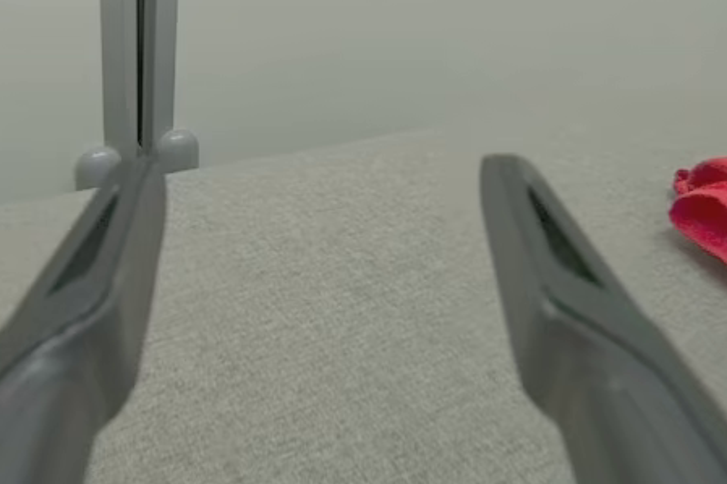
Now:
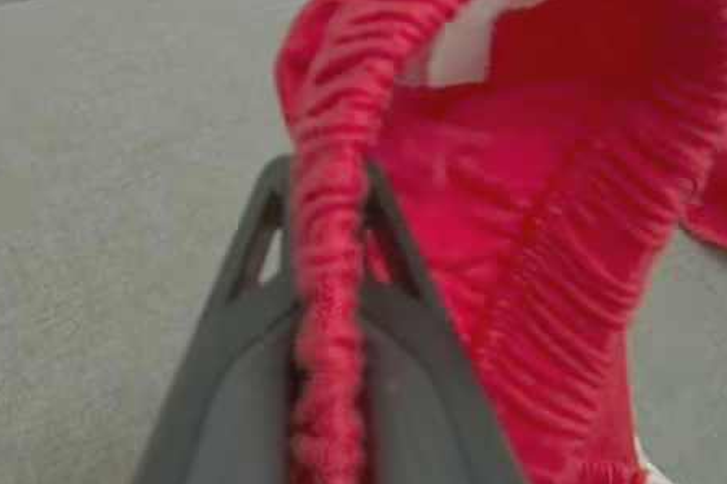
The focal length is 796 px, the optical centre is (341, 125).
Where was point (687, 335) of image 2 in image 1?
out of view
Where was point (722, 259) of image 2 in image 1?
out of view
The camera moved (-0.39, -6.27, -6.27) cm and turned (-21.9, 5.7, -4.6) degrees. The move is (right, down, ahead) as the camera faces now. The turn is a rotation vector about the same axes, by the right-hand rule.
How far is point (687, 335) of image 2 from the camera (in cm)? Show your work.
In image 1: out of view, so can't triangulate
Estimated depth ~ 34.8 cm
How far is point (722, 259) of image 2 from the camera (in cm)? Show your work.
In image 1: out of view, so can't triangulate
Estimated depth ~ 38.3 cm
